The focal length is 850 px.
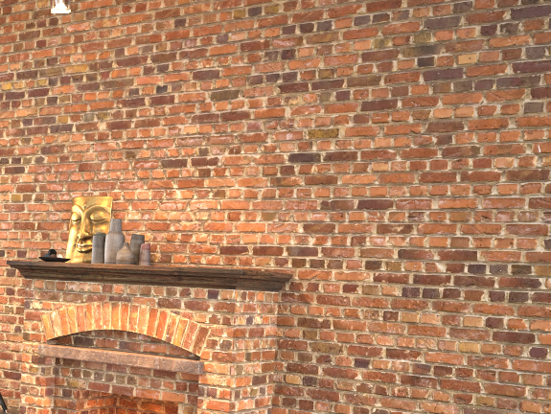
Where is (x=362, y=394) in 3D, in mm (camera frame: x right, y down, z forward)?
(553, 1175, 5288)

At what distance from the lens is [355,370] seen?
5331 millimetres

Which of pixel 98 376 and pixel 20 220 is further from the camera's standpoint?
pixel 20 220

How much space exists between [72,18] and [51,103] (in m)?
0.66

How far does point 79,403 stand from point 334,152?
8.19ft

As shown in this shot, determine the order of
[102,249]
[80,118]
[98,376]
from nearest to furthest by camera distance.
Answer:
[98,376]
[102,249]
[80,118]

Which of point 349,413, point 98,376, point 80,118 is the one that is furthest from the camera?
point 80,118

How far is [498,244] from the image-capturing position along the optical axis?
5001 mm

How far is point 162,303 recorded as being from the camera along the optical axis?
5455 mm

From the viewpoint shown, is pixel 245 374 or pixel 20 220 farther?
pixel 20 220

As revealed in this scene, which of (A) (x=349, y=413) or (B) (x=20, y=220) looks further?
(B) (x=20, y=220)

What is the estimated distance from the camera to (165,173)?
6233 mm

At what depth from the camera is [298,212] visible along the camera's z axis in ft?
18.6

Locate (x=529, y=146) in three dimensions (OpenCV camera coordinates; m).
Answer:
(1.43, -0.33, 5.00)

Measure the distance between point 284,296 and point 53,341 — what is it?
1729mm

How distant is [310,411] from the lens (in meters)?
5.44

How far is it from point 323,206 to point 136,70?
1894 millimetres

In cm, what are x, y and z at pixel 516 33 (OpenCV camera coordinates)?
(136, -97, 512)

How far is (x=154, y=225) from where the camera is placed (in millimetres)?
6233

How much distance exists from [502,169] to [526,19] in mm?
840

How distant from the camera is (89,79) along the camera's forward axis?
6689 millimetres

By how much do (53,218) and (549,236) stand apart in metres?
3.79

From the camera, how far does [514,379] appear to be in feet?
15.9
